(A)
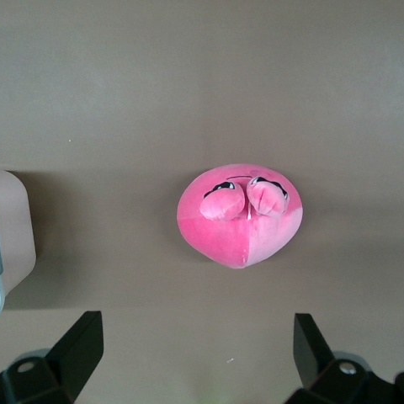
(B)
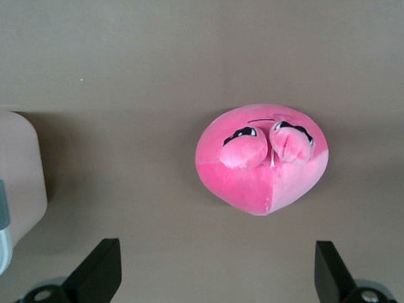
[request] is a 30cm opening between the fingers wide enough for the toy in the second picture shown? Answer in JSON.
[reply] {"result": true}
